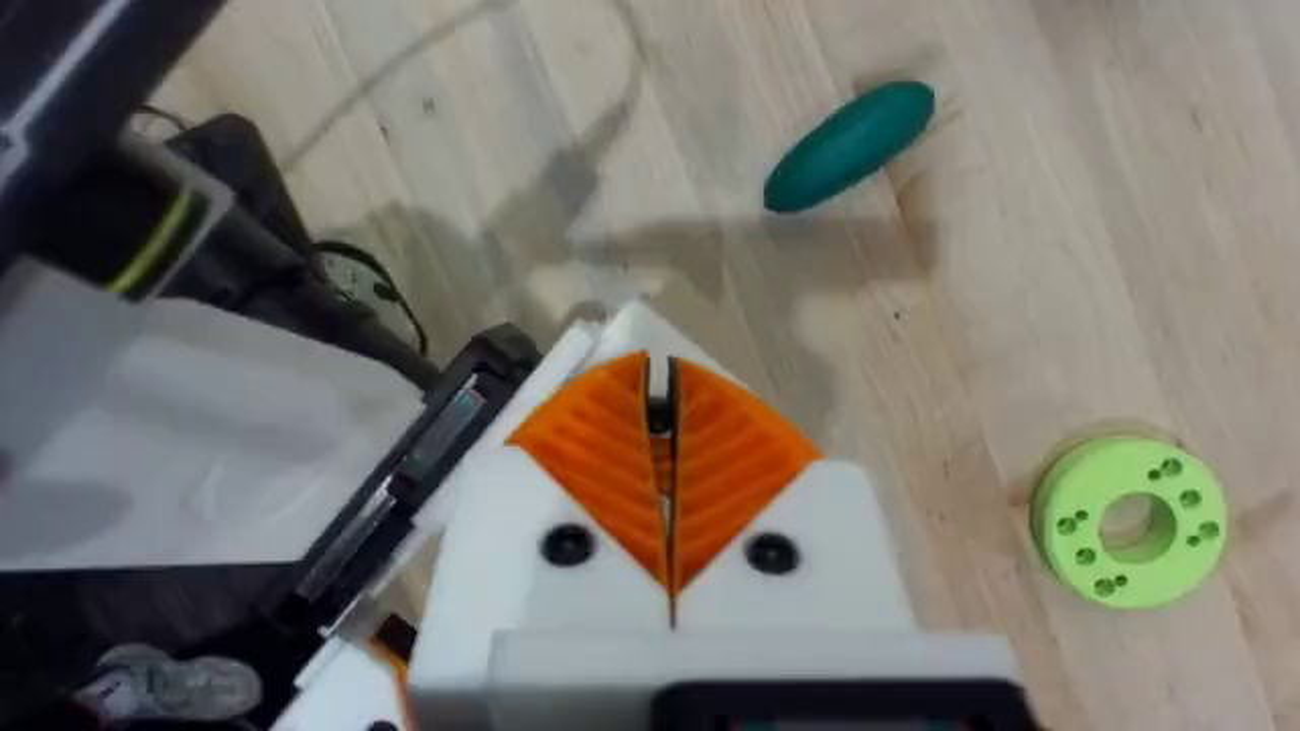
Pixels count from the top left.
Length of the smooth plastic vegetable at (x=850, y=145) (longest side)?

3.5 inches

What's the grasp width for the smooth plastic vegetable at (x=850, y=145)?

1.4 inches

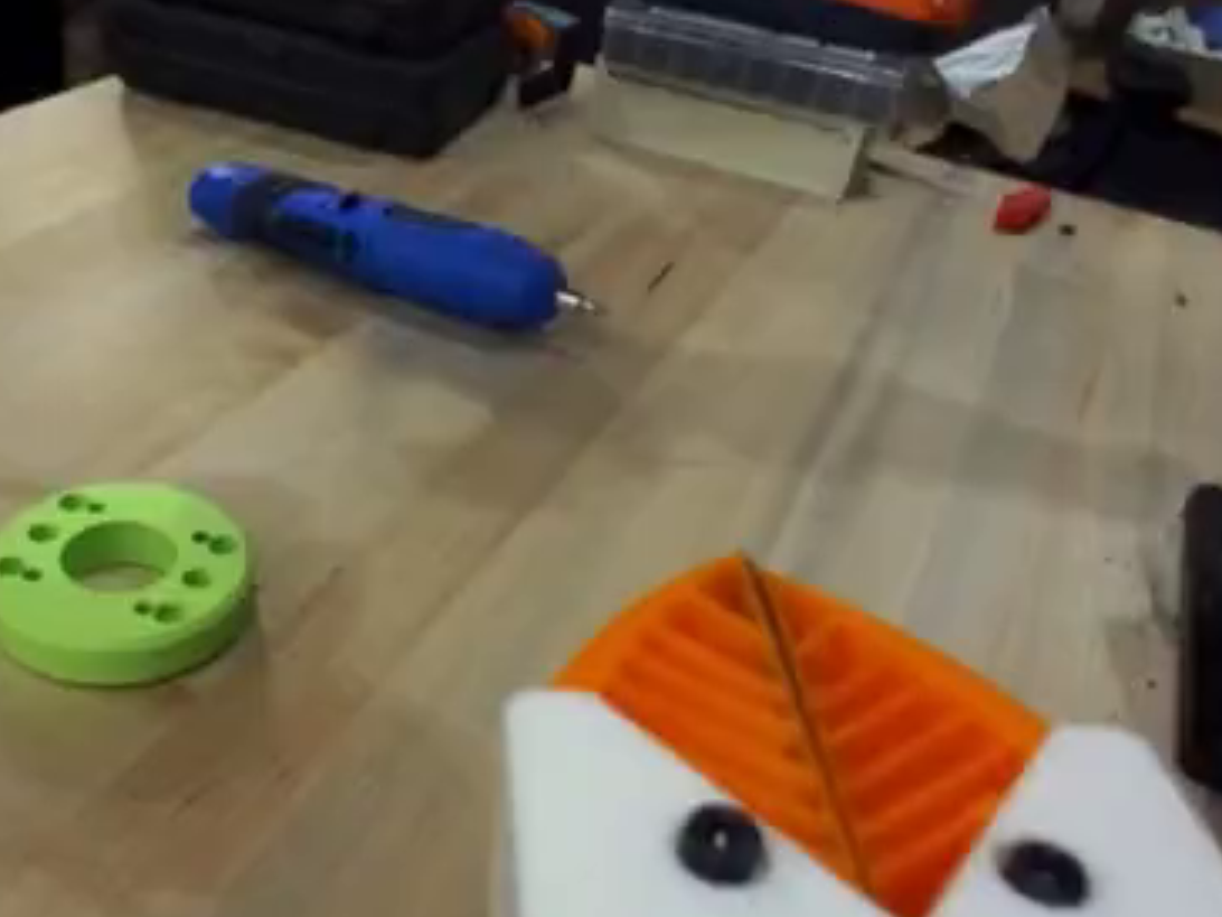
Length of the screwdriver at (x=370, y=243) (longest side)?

8.5 inches

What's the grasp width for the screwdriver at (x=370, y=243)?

1.8 inches

